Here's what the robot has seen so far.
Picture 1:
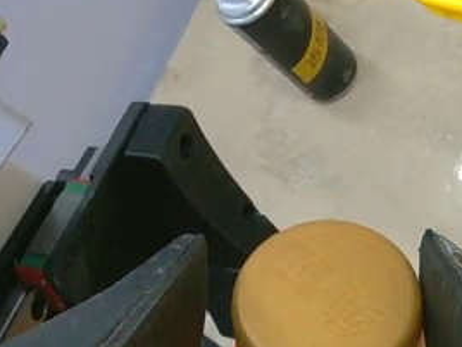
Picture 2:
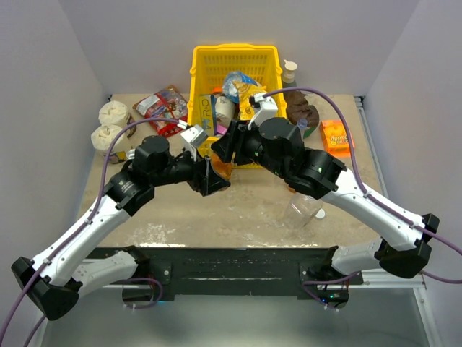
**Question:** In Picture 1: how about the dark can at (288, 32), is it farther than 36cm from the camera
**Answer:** yes

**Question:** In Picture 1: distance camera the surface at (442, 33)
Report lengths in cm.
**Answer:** 55.8cm

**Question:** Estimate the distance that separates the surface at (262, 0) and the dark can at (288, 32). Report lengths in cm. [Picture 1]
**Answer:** 3.6cm

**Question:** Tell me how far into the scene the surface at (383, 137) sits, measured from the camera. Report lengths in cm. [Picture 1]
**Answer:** 56.7cm

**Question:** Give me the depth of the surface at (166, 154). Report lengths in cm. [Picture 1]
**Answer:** 18.6cm

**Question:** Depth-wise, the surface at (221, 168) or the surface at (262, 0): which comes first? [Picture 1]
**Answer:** the surface at (221, 168)

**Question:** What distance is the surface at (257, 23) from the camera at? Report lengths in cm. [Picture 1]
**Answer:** 50.1cm

